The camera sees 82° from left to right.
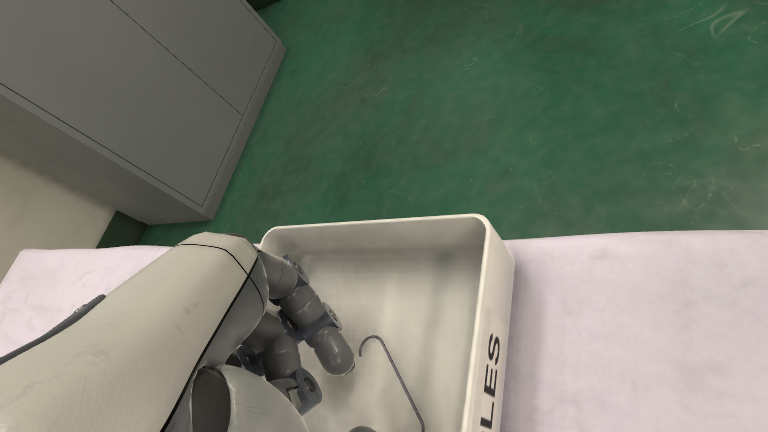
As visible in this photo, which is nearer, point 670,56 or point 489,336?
point 489,336

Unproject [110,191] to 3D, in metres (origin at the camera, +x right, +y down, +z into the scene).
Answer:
(-1.001, -0.090, 1.615)

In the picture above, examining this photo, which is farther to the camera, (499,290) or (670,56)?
(670,56)

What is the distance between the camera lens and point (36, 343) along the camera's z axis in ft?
0.262

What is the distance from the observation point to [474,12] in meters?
1.460

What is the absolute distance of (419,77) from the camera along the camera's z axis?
144.3 cm

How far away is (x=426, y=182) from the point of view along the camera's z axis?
120.8cm

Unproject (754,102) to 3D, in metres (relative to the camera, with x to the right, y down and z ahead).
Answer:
(0.732, -0.224, 0.871)

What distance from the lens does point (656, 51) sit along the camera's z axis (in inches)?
40.91

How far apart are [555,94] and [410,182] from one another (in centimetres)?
43.8

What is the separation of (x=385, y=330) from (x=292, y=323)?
0.042 meters

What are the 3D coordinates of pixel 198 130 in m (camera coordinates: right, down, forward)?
(-0.681, -0.314, 1.619)

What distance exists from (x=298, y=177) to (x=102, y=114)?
24.24 inches

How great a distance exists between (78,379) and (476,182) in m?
1.096

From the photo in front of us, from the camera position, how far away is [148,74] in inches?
57.96

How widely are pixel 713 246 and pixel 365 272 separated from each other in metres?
0.141

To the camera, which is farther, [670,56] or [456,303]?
[670,56]

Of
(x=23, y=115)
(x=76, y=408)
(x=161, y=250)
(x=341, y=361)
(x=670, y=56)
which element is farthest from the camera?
(x=23, y=115)

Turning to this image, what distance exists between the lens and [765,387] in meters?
0.128

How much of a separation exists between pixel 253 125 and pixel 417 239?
1789 mm

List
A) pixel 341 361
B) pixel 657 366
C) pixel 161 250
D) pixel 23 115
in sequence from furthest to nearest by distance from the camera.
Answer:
pixel 23 115
pixel 161 250
pixel 341 361
pixel 657 366

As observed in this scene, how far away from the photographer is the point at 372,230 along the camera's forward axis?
0.646 feet

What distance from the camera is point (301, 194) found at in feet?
4.796
